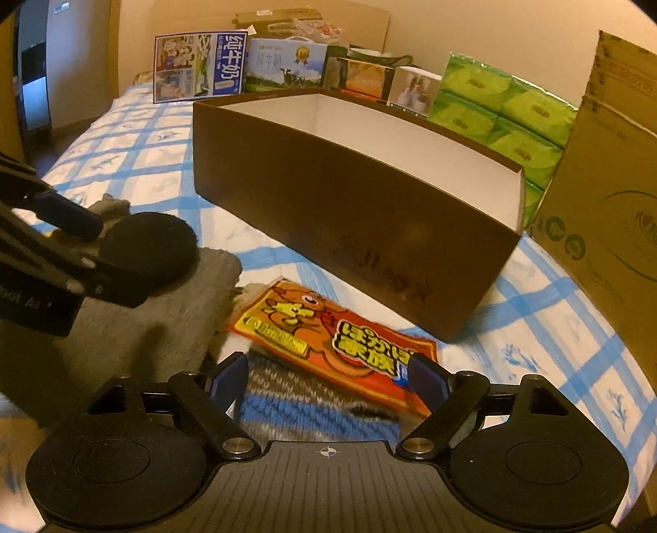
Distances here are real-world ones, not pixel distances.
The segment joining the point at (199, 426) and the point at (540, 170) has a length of 554 millimeters.
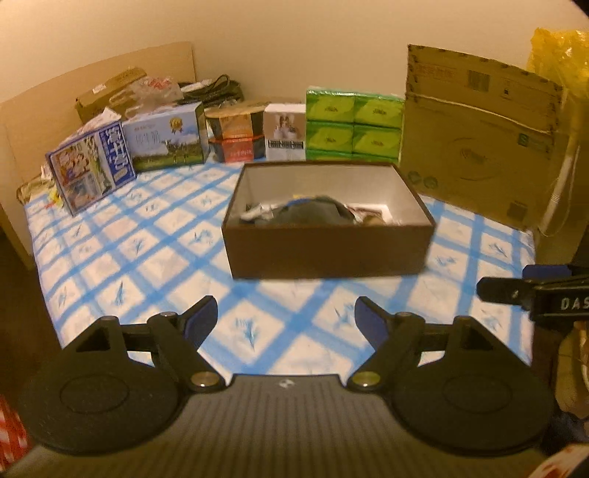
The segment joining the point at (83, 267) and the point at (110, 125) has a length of 487 millimeters.
